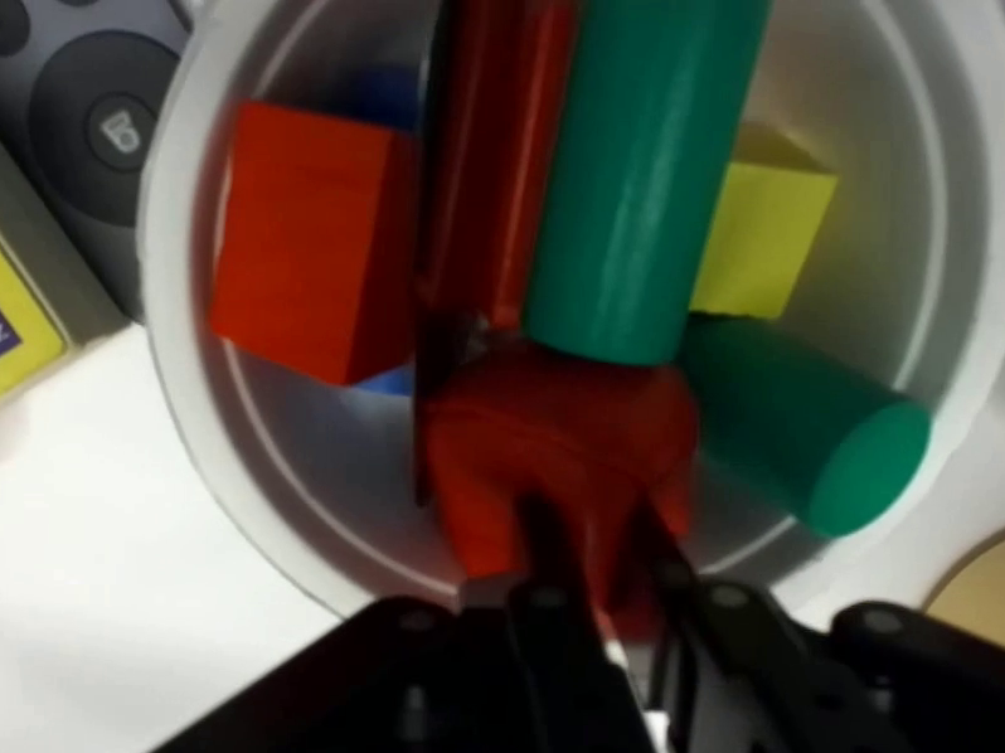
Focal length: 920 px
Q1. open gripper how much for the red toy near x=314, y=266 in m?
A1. Approximately 0.032m.

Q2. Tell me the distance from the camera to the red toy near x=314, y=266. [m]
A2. Maybe 0.150m.

